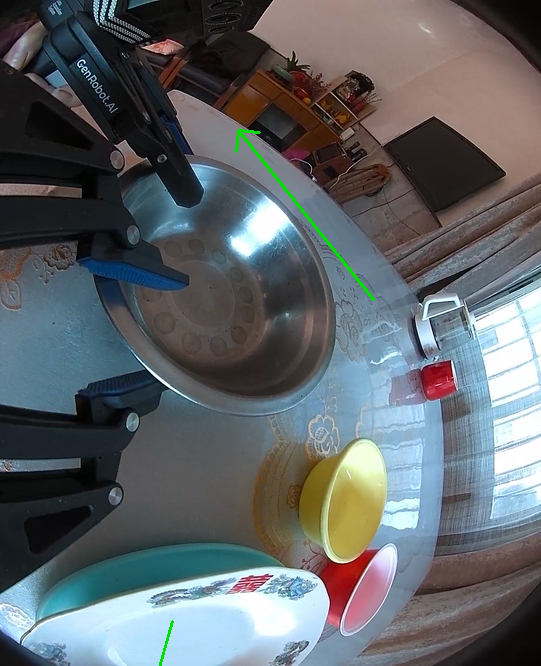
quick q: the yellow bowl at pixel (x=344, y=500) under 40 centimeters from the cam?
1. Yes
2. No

1

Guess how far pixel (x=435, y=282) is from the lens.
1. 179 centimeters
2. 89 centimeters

2

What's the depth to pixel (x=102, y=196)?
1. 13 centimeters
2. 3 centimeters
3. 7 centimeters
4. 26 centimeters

3

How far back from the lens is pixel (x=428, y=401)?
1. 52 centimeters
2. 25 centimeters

1

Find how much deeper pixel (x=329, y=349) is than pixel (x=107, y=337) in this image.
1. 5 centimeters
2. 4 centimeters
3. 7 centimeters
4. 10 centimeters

2

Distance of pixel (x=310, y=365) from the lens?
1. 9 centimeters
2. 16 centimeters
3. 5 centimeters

2

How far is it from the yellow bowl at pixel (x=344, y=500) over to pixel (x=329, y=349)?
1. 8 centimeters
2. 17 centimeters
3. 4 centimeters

2

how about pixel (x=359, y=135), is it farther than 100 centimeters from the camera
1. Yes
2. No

1

